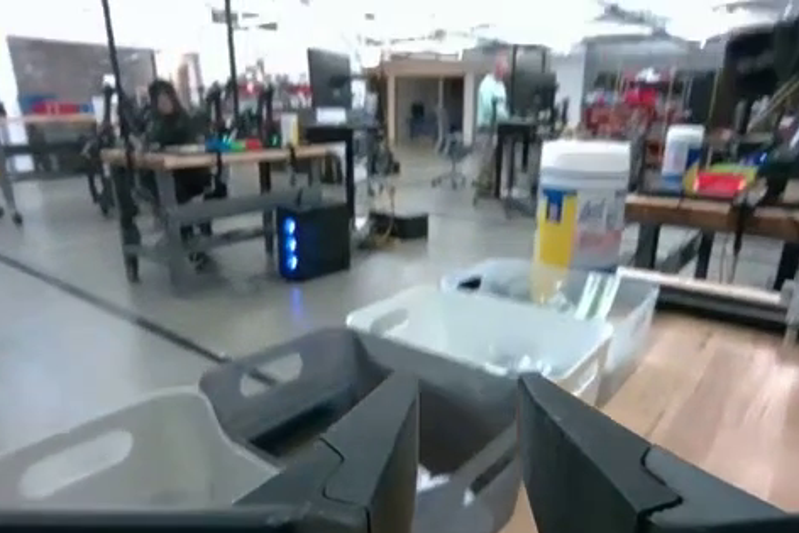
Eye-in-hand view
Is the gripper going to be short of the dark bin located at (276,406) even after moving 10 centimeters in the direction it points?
yep

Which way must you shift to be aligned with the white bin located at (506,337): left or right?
right

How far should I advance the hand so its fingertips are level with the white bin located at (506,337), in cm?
38.5 centimeters

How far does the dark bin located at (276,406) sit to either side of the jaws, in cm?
12.5 centimeters to the left

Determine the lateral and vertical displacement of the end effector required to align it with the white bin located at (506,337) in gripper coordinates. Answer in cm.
6.6 centimeters to the right; 14.8 centimeters down

